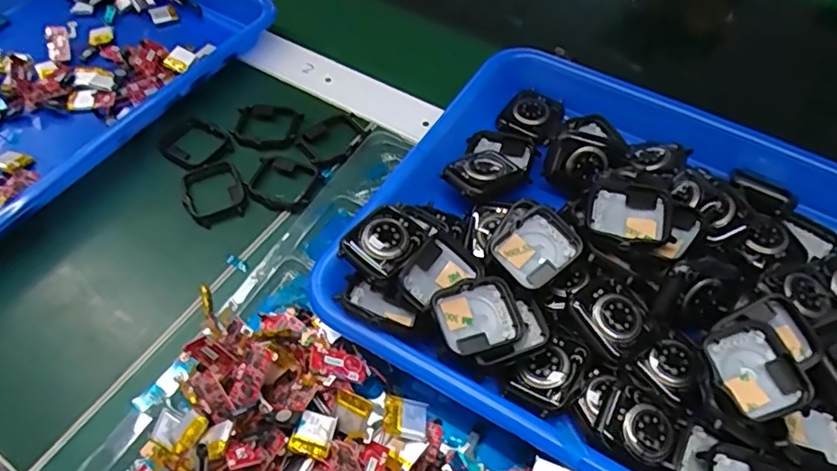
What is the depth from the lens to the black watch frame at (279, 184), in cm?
38.4
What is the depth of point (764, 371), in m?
0.262
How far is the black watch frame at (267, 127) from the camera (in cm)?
41.4
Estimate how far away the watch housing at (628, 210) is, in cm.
31.0
